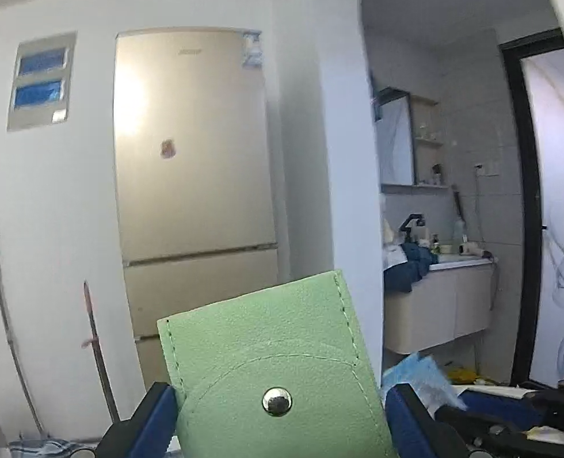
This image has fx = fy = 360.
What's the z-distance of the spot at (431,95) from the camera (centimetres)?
Approximately 214.4 centimetres.
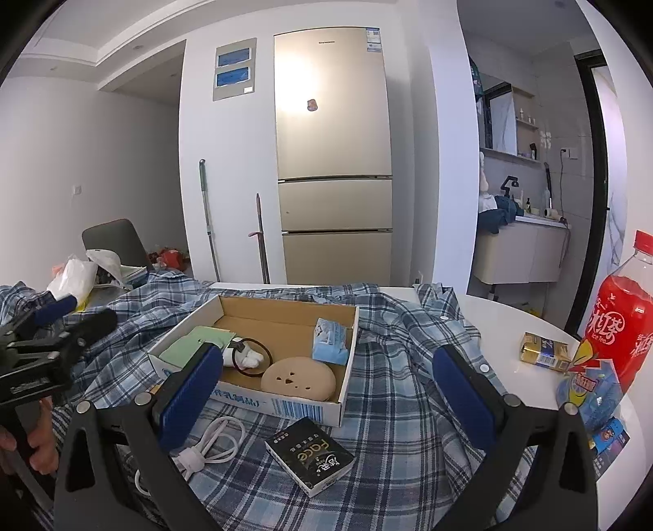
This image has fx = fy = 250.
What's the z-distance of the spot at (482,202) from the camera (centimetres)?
Approximately 113.5 centimetres.
